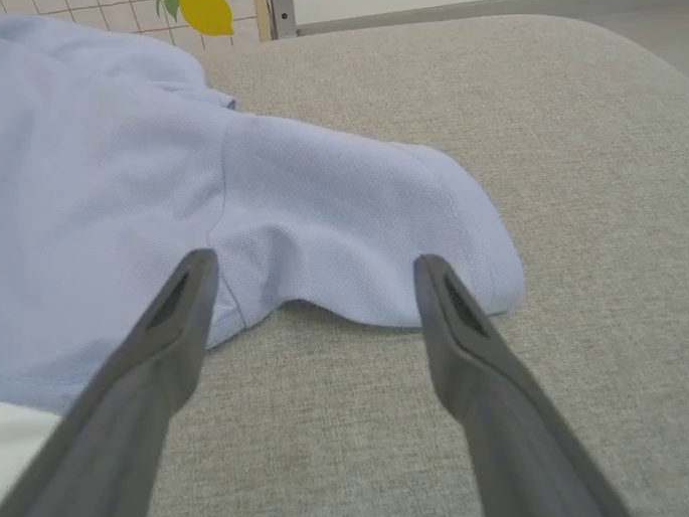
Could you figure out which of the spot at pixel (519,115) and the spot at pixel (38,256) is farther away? spot at pixel (519,115)
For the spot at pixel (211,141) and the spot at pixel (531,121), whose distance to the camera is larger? spot at pixel (531,121)
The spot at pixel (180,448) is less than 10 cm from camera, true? No
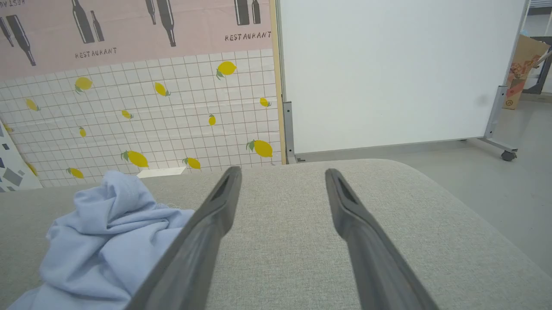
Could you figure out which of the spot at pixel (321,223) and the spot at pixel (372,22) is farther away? spot at pixel (372,22)
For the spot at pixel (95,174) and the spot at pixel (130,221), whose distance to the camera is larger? spot at pixel (95,174)
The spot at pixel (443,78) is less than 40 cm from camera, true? No
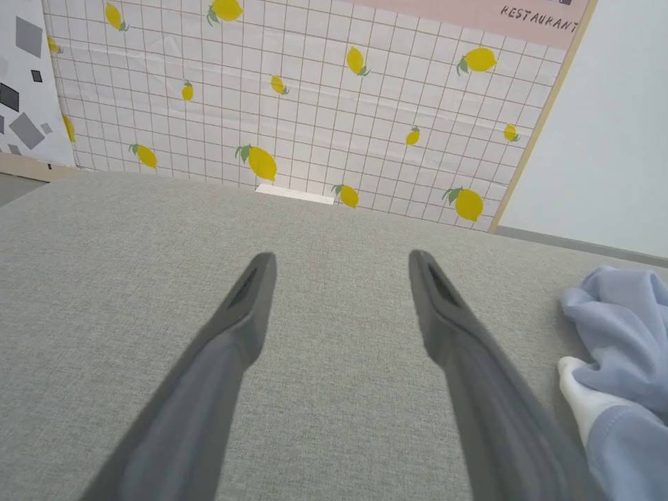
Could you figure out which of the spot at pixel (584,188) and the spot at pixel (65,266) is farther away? spot at pixel (584,188)
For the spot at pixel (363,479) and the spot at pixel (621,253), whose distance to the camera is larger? spot at pixel (621,253)
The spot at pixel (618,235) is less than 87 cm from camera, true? No
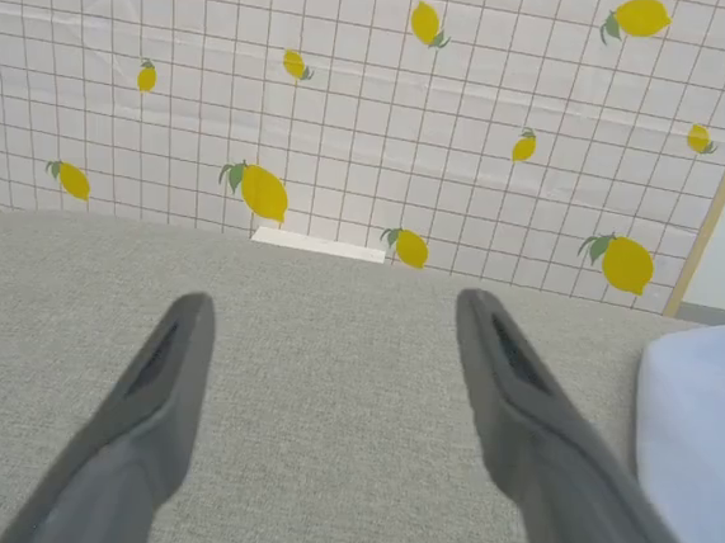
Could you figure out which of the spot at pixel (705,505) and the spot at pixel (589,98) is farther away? spot at pixel (589,98)
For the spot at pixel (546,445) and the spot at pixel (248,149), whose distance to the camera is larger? spot at pixel (248,149)
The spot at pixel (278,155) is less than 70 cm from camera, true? No
